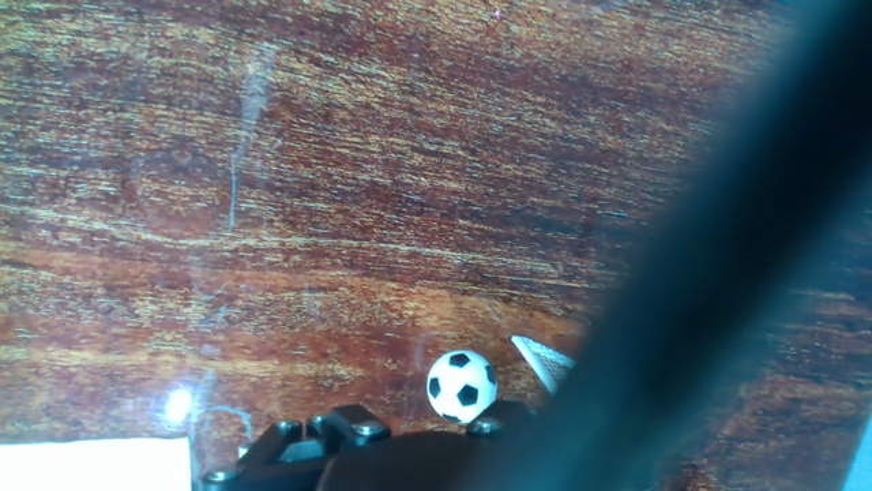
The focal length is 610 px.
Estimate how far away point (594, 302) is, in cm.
34.0
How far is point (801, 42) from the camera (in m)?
0.323
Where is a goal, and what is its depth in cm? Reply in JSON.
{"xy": [547, 362], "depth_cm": 34.3}
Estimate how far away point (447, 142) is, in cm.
29.7
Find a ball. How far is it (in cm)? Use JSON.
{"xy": [463, 385], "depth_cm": 29.9}
